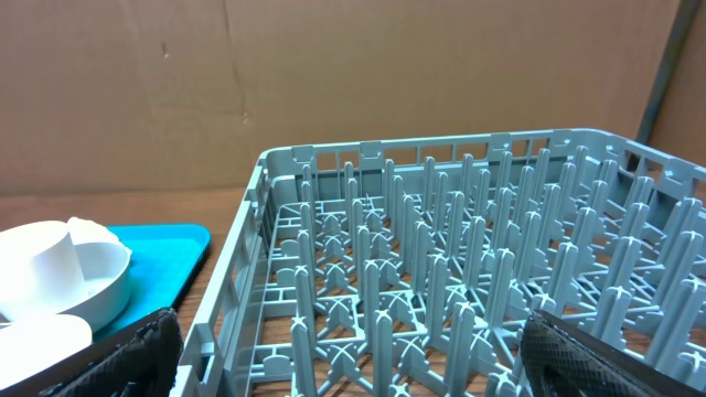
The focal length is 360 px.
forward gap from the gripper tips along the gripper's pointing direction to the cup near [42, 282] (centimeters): 17.4
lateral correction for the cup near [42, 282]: left
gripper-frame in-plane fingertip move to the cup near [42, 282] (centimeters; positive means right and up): (-26.7, -12.3)
